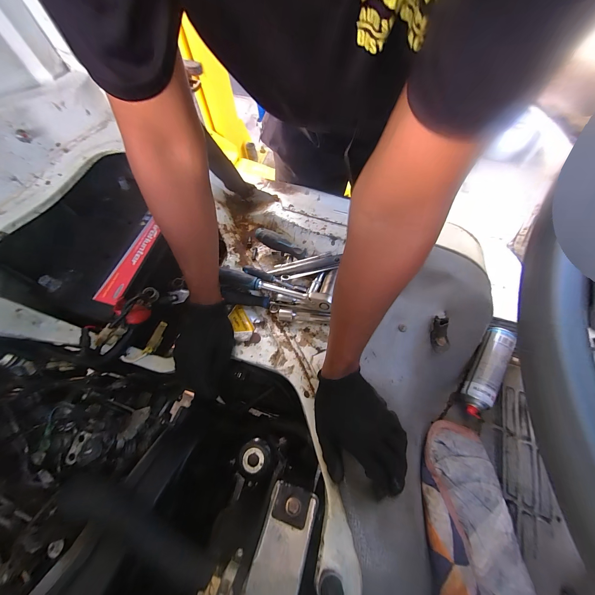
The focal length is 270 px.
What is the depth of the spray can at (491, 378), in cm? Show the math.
Edges: (505, 328), (470, 415)
Real size ≈ 22.9 cm
Apparent size = sqrt((505 - 470)^2 + (415 - 328)^2) = 94 px
Depth = focal length * real size / apparent size = 270 * 22.9 / 94 = 65.8 cm
